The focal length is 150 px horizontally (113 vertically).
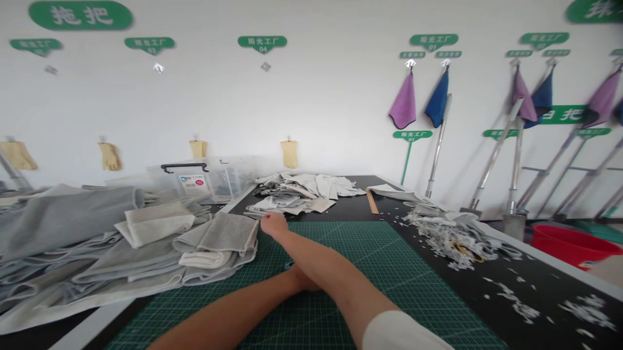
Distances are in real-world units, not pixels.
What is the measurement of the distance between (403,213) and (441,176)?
1132 millimetres

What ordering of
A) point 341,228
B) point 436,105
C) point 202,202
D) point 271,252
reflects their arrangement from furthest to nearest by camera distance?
point 436,105 > point 202,202 > point 341,228 > point 271,252

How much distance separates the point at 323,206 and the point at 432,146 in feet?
4.197

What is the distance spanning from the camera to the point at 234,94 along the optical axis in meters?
1.071

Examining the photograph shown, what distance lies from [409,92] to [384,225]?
124.5cm

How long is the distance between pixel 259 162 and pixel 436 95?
1.503 meters

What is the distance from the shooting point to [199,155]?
1305mm

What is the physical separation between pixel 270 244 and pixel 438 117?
159.4cm

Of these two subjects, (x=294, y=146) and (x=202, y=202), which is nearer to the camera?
(x=202, y=202)

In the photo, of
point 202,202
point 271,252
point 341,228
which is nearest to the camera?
point 271,252

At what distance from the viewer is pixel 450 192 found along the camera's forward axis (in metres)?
1.473

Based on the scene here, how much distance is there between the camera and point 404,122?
1166 mm

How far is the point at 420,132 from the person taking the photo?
1.256 m

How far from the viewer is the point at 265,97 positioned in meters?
1.085

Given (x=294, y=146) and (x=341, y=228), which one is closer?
(x=341, y=228)

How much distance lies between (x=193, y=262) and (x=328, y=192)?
639mm

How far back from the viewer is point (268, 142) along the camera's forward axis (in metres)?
1.215

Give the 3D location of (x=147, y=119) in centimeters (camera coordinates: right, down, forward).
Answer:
(-133.3, -60.4, 123.6)

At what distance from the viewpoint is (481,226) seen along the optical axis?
1.658 ft

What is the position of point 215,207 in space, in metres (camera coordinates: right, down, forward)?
(-0.486, 0.234, 0.785)

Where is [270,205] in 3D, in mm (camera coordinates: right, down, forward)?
(-170, 186, 669)

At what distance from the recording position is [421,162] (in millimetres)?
1364
